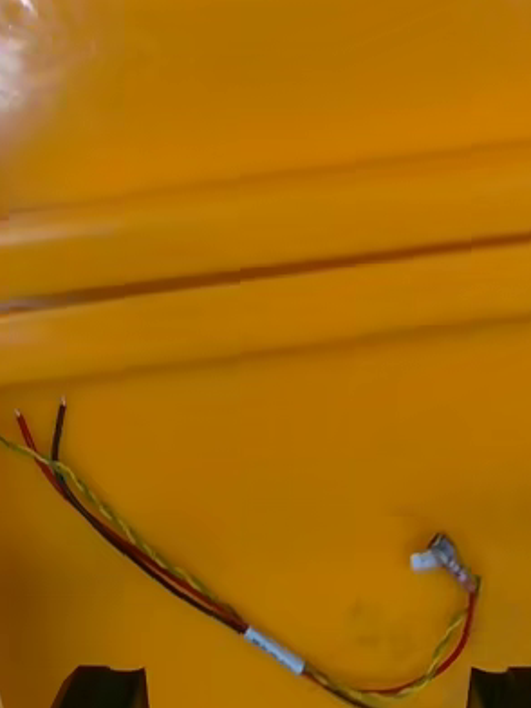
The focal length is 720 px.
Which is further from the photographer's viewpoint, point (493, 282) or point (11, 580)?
point (11, 580)

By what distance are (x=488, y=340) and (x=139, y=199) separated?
0.111 m

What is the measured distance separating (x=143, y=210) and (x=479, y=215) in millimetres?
69

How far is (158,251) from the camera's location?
149 millimetres

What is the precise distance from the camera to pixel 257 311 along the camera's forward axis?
150 mm

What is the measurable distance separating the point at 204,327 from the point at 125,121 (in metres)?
0.085

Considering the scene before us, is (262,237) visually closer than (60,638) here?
Yes

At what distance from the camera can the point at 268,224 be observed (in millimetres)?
146

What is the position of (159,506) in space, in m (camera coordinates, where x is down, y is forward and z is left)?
(0.048, 0.229, 0.033)

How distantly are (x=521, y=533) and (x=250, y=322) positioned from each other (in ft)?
0.416

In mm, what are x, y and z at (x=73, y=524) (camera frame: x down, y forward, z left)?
(55, 233, 61)

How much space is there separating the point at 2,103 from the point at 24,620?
0.164m

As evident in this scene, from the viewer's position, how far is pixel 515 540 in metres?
0.222

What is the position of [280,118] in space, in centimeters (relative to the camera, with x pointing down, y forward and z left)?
(-6.7, 20.1, -0.4)

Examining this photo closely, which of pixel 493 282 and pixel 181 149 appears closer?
pixel 493 282

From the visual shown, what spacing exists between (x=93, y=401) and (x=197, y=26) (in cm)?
11.4

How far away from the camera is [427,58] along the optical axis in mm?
194

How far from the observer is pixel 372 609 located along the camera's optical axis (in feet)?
0.756

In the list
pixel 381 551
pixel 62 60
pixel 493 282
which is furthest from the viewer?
pixel 381 551

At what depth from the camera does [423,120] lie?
0.198m

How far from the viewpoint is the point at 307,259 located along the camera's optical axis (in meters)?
0.147

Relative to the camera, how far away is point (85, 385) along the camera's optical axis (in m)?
0.223

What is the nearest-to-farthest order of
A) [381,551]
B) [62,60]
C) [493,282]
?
[493,282]
[62,60]
[381,551]
